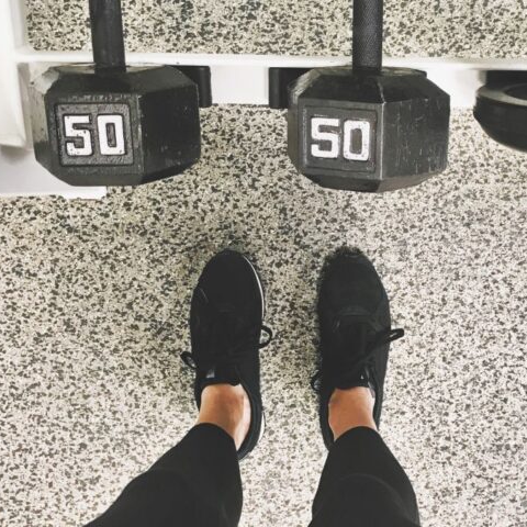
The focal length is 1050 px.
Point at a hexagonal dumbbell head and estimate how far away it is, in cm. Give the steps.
Location: (114, 123)
Endpoints: (33, 123), (198, 125)
Size in the image = sqrt((198 - 33)**2 + (125 - 123)**2) = 165 px
Real size ~ 15.5 cm
Distance from the camera = focal length * real size / size in the image = 1050 * 15.5 / 165 = 98.6 cm
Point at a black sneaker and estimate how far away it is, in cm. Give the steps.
Location: (230, 334)
Endpoints: (223, 250), (240, 459)
Size in the image = sqrt((240 - 223)**2 + (459 - 250)**2) = 210 px
Real size ~ 25.6 cm
Distance from the camera = focal length * real size / size in the image = 1050 * 25.6 / 210 = 128.0 cm
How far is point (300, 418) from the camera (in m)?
1.32
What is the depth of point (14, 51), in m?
1.06
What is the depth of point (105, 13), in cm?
97.9
